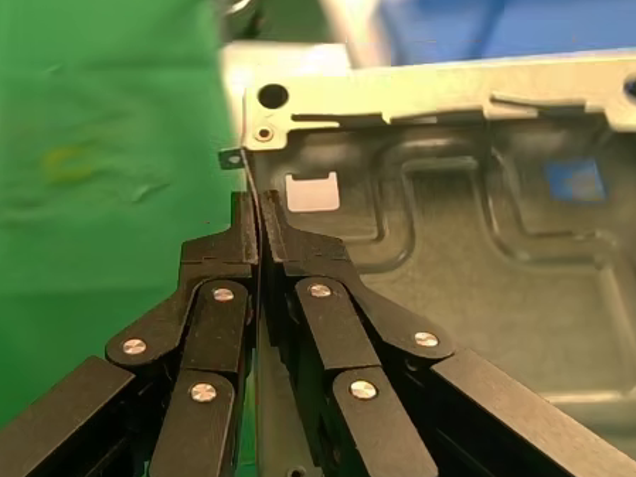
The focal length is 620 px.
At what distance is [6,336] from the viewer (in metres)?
0.48

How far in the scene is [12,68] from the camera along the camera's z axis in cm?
59.8

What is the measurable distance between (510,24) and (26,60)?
49.7 cm

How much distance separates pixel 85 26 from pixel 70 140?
161 mm

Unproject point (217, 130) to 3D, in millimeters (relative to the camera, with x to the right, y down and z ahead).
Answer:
(-108, -114, 645)

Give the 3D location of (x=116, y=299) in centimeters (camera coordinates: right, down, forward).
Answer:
(-17.7, 5.4, 52.5)

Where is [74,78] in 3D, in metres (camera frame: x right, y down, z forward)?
(-0.258, -0.169, 0.617)

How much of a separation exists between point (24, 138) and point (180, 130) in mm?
157

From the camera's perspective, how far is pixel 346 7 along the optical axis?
0.37 metres

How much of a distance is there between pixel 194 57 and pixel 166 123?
0.339 feet

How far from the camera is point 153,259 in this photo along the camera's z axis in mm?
555

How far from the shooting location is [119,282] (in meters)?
0.53

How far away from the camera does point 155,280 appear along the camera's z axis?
1.790 feet

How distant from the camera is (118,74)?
63.8 cm

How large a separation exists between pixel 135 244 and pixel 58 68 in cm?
22.3

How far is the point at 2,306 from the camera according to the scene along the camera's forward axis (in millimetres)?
488

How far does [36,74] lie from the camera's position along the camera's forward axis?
60.4 centimetres
